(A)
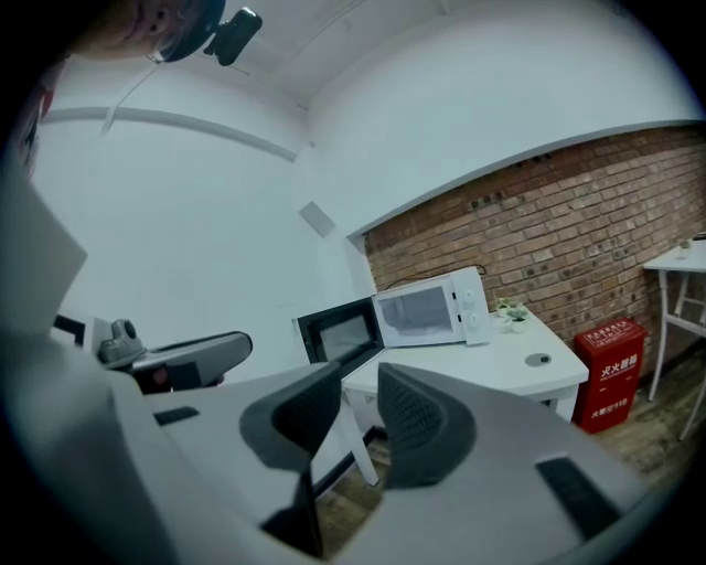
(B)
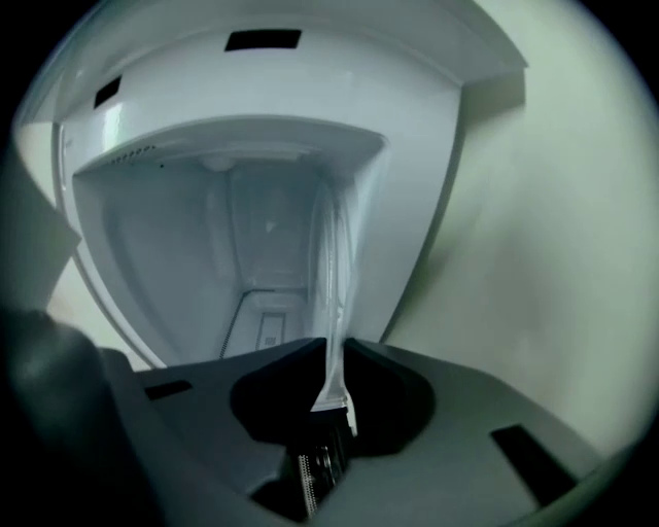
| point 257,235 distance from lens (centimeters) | 31.7 |
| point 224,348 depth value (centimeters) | 23.1 |
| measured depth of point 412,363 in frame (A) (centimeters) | 51.6 |
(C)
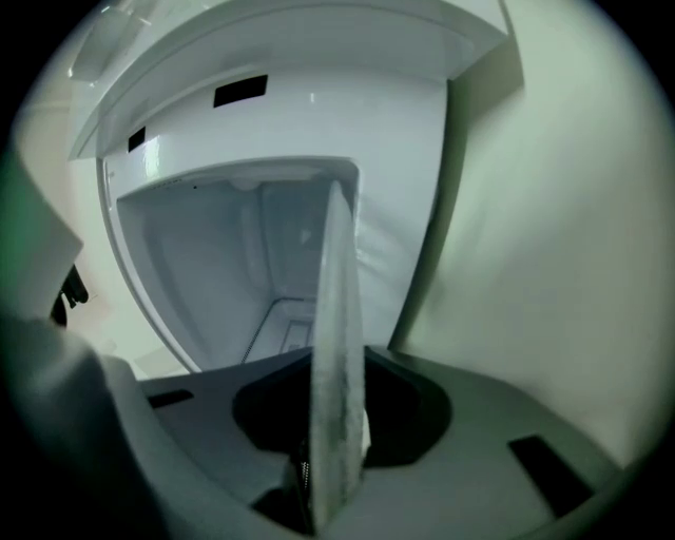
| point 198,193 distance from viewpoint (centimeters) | 14.9 |
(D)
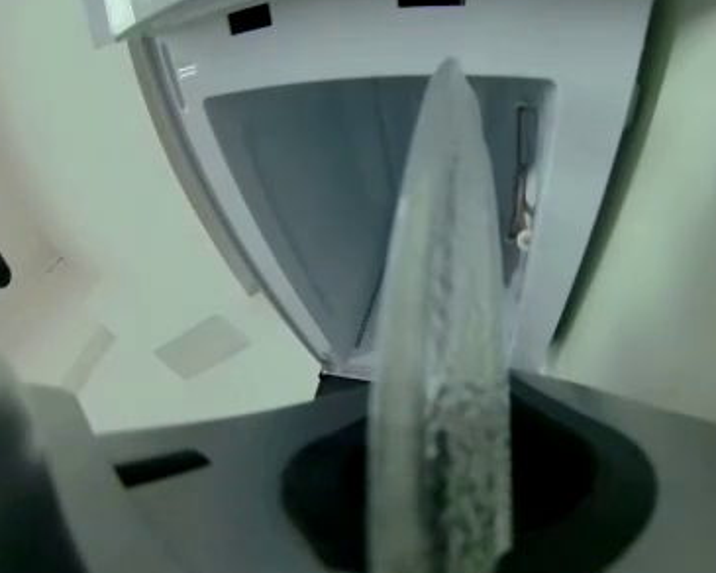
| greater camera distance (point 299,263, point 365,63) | point 299,263 |
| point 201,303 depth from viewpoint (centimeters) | 87.7 |
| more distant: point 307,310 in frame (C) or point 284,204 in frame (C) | point 307,310 in frame (C) |
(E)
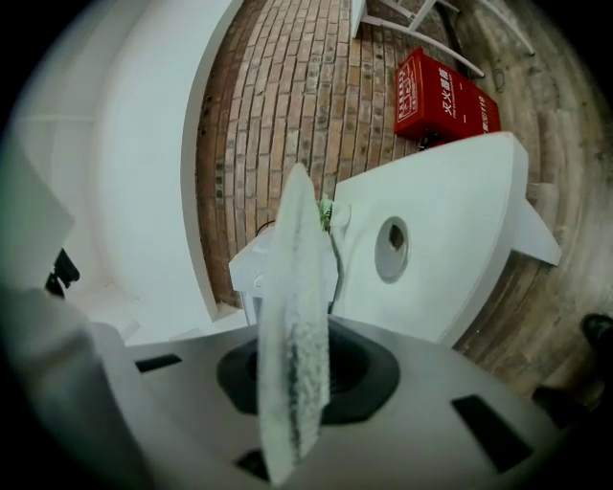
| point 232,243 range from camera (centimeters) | 75.3 |
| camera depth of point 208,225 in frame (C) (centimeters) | 17.3 |
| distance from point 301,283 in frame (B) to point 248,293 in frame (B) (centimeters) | 13.7 |
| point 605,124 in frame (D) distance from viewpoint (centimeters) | 8.3 |
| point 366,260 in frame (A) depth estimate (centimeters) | 117.1 |
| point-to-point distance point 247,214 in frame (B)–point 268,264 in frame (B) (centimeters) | 12.5 |
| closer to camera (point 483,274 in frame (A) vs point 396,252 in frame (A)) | point 483,274 in frame (A) |
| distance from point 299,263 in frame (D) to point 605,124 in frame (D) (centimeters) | 24.3 |
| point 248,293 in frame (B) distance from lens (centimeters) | 36.0 |
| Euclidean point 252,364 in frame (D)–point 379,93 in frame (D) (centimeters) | 77.1 |
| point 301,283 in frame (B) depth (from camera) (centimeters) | 40.3 |
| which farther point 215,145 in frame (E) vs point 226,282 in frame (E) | point 226,282 in frame (E) |
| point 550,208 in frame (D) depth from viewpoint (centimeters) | 12.6 |
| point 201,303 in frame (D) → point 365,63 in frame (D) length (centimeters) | 90.5 |
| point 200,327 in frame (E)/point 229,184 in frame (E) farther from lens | point 200,327 in frame (E) |
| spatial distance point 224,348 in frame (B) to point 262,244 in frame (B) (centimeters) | 22.6 |
